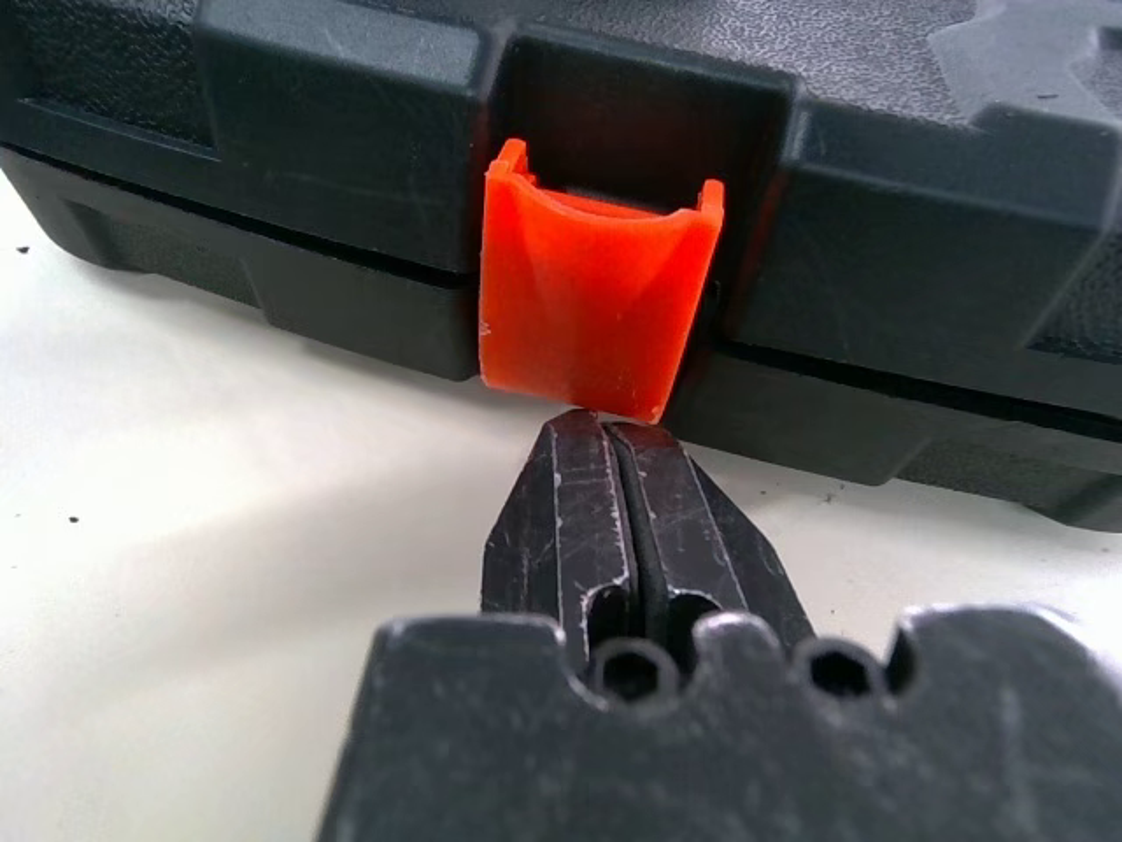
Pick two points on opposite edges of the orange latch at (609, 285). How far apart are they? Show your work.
Physical size ≈ 2.5 cm
Edge pixels: (483, 259), (696, 304)
Size in pixels = sqrt((696 - 483)^2 + (304 - 259)^2) = 218 px
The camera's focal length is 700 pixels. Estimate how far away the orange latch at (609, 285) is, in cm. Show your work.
Depth = focal length * physical size / size in pixels = 700 * 2.5 / 218 = 8.0 cm
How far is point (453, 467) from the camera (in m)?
0.11
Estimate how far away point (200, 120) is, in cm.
8.4
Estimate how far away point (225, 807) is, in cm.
8.6
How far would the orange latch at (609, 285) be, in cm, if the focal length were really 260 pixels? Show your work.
Depth = focal length * physical size / size in pixels = 260 * 2.5 / 218 = 3.0 cm
